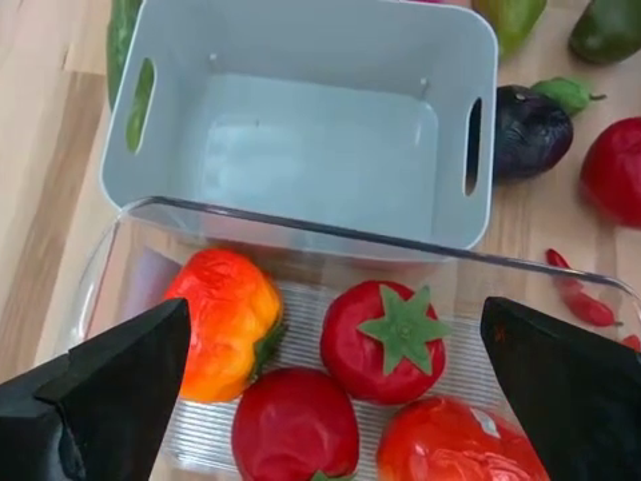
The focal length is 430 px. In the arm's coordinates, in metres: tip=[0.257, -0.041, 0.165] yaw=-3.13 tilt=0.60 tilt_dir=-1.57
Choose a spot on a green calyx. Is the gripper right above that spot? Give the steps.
Green calyx: pixel (406, 328)
Where the gripper would land: (312, 342)
Offset right in the picture ≈ 0.043 m
Offset up in the picture ≈ 0.005 m
Picture right, in the arm's axes = (cos(yaw), sin(yaw)) = (cos(-3.13), sin(-3.13)) = (-1.000, -0.012)
Picture up, in the arm's axes = (-sin(yaw), cos(yaw)) = (0.012, -1.000)
Move = offset right × picture right + offset up × picture up = 0.043 × (-1.000, -0.012) + 0.005 × (0.012, -1.000) = (-0.043, -0.006) m
New position = tip + move = (0.257, -0.041) + (-0.043, -0.006) = (0.214, -0.047) m
Distance to move = √((-0.043)² + (-0.006)²) = 0.043 m
Lined up (within 0.02 m)? 0.043 ≥ 0.02, so no
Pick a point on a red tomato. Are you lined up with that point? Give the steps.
Red tomato: pixel (294, 441)
Where the gripper would land: (312, 342)
Offset right in the picture ≈ -0.012 m
Offset up in the picture ≈ -0.047 m
Picture right, in the arm's axes = (cos(yaw), sin(yaw)) = (cos(-3.13), sin(-3.13)) = (-1.000, -0.012)
Picture up, in the arm's axes = (-sin(yaw), cos(yaw)) = (0.012, -1.000)
Move = offset right × picture right + offset up × picture up = -0.012 × (-1.000, -0.012) + (-0.047) × (0.012, -1.000) = (0.011, 0.047) m
New position = tip + move = (0.257, -0.041) + (0.011, 0.047) = (0.268, 0.006) m
Distance to move = √(0.011² + 0.047²) = 0.048 m
Lined up (within 0.02 m)? 0.048 ≥ 0.02, so no
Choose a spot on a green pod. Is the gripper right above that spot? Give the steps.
Green pod: pixel (617, 26)
Where the gripper would land: (312, 342)
Offset right in the picture ≈ 0.198 m
Offset up in the picture ≈ 0.198 m
Picture right, in the arm's axes = (cos(yaw), sin(yaw)) = (cos(-3.13), sin(-3.13)) = (-1.000, -0.012)
Picture up, in the arm's axes = (-sin(yaw), cos(yaw)) = (0.012, -1.000)
Move = offset right × picture right + offset up × picture up = 0.198 × (-1.000, -0.012) + 0.198 × (0.012, -1.000) = (-0.196, -0.200) m
New position = tip + move = (0.257, -0.041) + (-0.196, -0.200) = (0.061, -0.241) m
Distance to move = √((-0.196)² + (-0.200)²) = 0.280 m
Lined up (within 0.02 m)? 0.280 ≥ 0.02, so no
